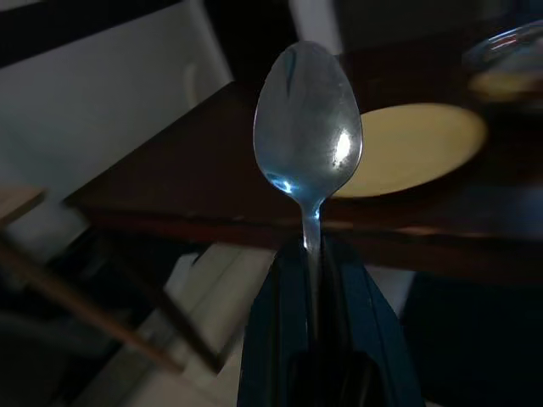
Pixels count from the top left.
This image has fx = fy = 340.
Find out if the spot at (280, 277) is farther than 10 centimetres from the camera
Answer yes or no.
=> No
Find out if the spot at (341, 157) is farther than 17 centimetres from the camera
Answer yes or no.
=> No
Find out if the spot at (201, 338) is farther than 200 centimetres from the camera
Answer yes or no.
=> No
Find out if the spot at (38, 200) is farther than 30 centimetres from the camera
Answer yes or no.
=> Yes
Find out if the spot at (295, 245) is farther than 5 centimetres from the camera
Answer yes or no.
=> Yes
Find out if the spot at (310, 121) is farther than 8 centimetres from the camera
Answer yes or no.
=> Yes
